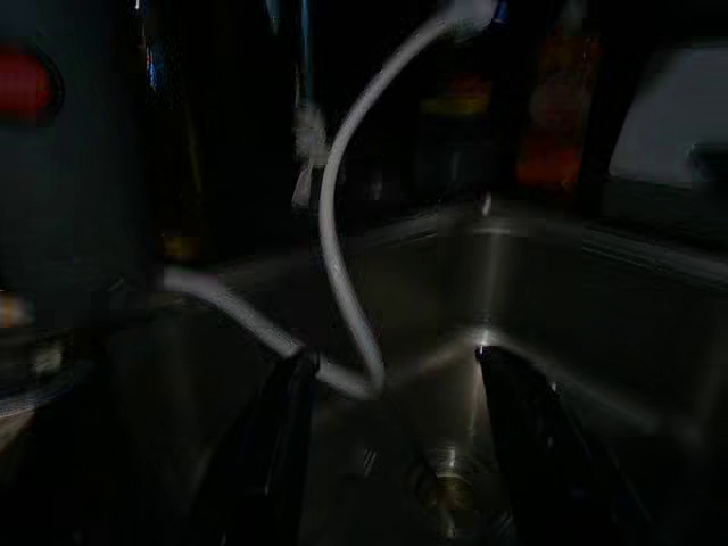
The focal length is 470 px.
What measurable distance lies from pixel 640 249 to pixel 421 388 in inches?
11.36

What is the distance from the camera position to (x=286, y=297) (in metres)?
0.444

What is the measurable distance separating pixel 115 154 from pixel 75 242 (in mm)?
66

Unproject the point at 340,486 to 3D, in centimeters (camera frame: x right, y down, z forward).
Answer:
(-2.9, 20.3, 44.1)

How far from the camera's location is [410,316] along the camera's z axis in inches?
22.37

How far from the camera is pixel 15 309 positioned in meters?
0.287

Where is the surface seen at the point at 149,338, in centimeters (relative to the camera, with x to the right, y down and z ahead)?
(-17.1, 5.0, 35.4)

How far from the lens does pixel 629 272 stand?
0.494m

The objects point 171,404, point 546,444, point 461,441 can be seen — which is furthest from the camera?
point 461,441

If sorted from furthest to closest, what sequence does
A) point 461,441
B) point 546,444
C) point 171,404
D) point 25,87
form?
point 461,441 → point 171,404 → point 25,87 → point 546,444

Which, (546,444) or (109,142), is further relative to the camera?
(109,142)

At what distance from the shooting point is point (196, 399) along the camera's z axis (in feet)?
1.305

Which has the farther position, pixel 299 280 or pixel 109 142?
pixel 299 280

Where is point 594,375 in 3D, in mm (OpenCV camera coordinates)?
(267, 121, 548)

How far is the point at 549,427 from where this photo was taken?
81mm

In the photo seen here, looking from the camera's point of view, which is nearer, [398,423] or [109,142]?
[109,142]

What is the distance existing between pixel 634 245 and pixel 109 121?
498 mm

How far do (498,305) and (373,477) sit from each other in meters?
0.276

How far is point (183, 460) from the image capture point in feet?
1.279

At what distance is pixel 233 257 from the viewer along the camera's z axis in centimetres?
43.0

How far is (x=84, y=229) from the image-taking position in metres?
0.305

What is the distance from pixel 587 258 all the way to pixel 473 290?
0.144 metres

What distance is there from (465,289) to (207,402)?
34.5cm
